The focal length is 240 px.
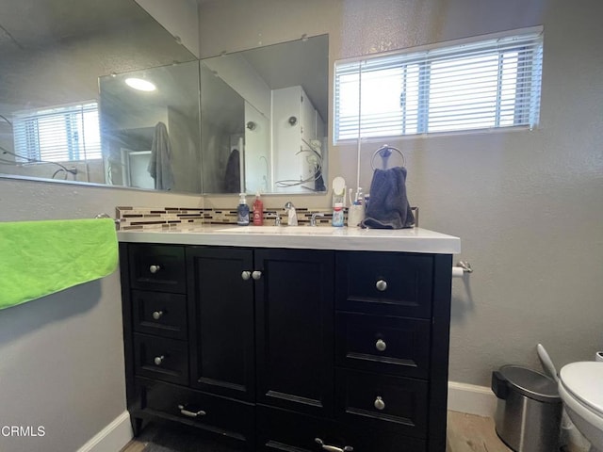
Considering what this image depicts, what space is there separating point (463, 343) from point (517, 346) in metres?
0.22

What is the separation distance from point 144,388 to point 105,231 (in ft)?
2.27

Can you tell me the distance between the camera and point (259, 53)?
1368 millimetres

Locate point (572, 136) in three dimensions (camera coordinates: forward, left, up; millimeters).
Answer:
(1028, -1150, 382)

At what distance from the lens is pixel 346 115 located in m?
1.29

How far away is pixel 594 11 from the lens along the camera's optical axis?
0.98m

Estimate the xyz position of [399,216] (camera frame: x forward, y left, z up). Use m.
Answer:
(1.07, -0.44, 0.04)

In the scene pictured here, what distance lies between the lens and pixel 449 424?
115 centimetres

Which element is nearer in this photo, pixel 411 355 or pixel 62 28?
pixel 411 355

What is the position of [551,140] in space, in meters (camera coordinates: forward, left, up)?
(1.05, -1.08, 0.37)

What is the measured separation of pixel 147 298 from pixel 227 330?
1.24 feet

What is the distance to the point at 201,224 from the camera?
1.51m

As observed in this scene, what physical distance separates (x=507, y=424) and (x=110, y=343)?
1.70m

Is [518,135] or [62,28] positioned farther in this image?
[518,135]

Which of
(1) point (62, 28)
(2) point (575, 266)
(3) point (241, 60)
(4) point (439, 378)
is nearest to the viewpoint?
(4) point (439, 378)

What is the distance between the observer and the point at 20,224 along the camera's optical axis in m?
0.64

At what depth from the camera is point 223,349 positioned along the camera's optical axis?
885mm

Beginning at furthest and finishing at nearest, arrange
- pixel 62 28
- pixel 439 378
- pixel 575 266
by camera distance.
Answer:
pixel 575 266 → pixel 62 28 → pixel 439 378

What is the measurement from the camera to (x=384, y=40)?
120 centimetres

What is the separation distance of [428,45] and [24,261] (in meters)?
1.73

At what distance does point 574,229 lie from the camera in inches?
41.4

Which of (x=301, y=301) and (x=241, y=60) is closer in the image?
(x=301, y=301)

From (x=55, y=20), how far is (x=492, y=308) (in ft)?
6.84
